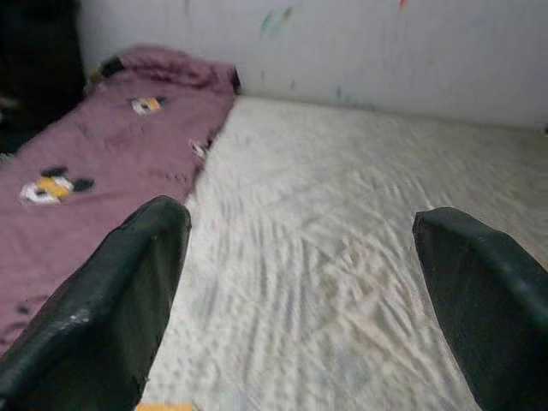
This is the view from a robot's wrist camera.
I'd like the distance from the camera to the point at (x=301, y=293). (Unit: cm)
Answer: Around 58 centimetres.
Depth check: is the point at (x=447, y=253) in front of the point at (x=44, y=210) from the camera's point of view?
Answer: Yes.
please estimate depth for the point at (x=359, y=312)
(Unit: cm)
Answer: Around 56 centimetres.
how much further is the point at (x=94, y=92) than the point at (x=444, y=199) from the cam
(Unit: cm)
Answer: Around 25 centimetres.
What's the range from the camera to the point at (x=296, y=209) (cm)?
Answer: Around 77 centimetres.
